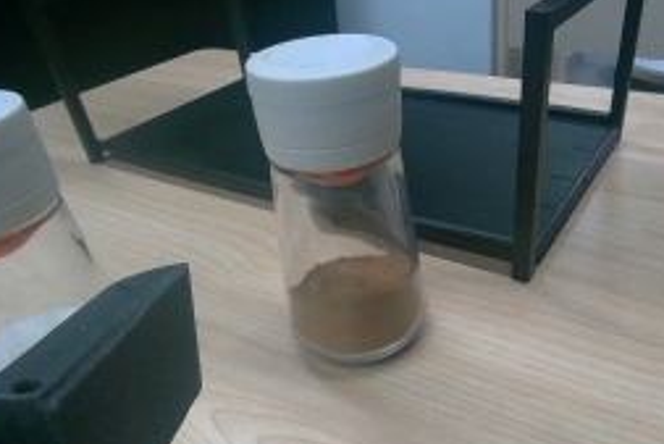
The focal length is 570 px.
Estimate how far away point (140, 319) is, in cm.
7.5
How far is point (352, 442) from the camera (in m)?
0.245
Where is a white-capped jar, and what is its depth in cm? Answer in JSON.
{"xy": [326, 77], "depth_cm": 20.1}
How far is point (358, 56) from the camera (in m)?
0.219
